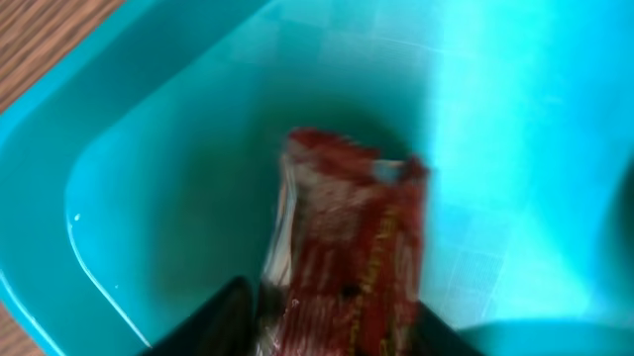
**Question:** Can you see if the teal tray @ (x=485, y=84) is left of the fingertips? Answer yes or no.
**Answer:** no

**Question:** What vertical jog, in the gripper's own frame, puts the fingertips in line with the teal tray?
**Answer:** up by 2.3 inches

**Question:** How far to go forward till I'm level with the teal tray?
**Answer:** about 0.6 inches

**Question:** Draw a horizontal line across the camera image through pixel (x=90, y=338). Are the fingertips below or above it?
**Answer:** above

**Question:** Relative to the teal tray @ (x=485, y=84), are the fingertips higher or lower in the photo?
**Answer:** lower

